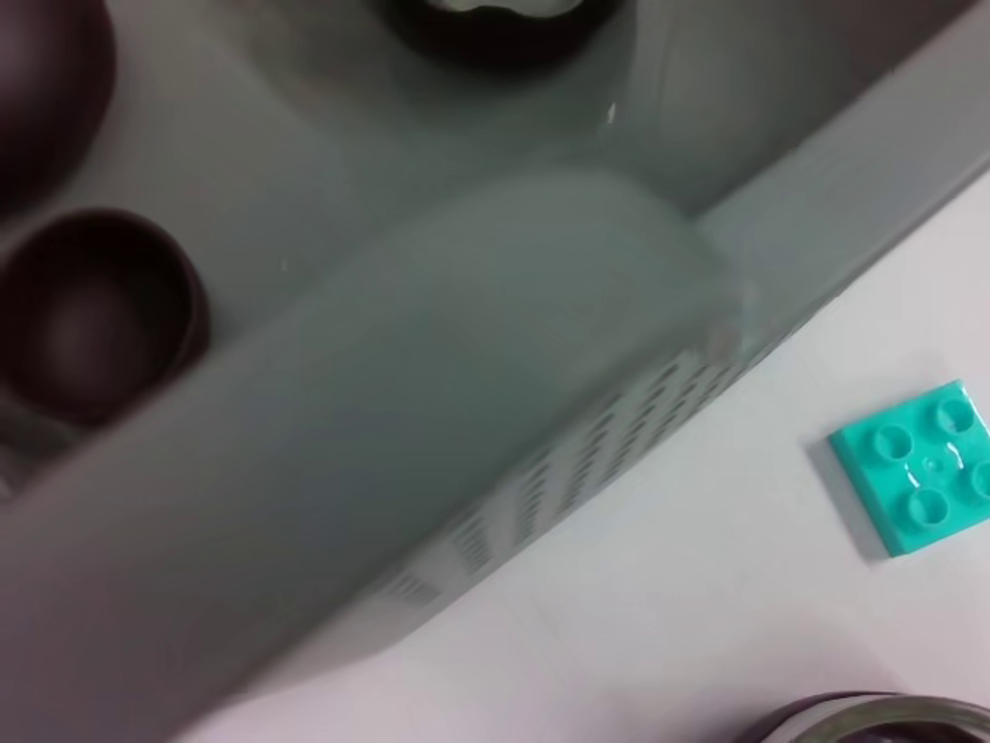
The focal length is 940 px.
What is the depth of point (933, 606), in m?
0.215
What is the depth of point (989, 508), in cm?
21.2
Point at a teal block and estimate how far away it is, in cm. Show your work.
Position in the image: (916, 457)
Opposite edges: (896, 407), (952, 533)
Size in the image = √((952 - 896)² + (533 - 407)²) = 138 px
Actual size ≈ 3.0 cm
Distance = focal length · actual size / size in the image = 940 · 3.0 / 138 = 20.4 cm
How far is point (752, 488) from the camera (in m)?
0.223
